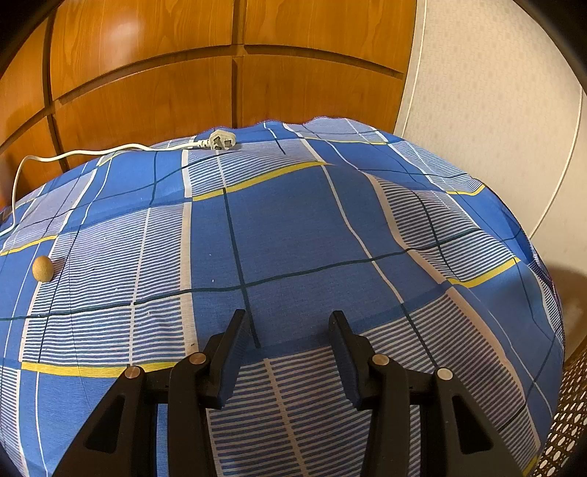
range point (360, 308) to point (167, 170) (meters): 0.237
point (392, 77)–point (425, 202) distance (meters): 0.423
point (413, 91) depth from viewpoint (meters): 0.371
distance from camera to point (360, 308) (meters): 0.132
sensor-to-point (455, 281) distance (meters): 0.138
